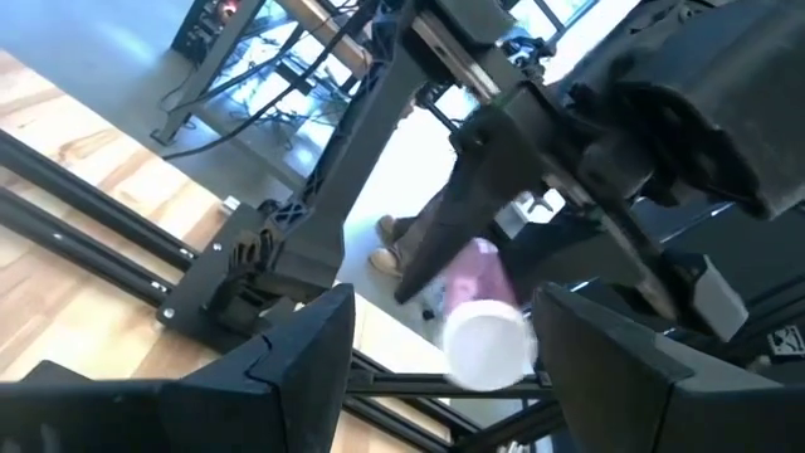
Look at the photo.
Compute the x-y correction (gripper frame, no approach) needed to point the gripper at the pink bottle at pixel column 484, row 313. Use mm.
11 millimetres right / 3 millimetres down
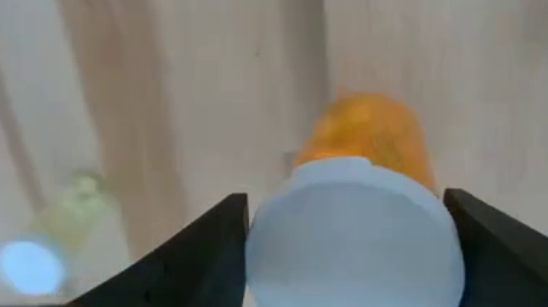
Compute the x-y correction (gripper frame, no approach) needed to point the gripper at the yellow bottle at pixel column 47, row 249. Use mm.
108 millimetres left / 50 millimetres down
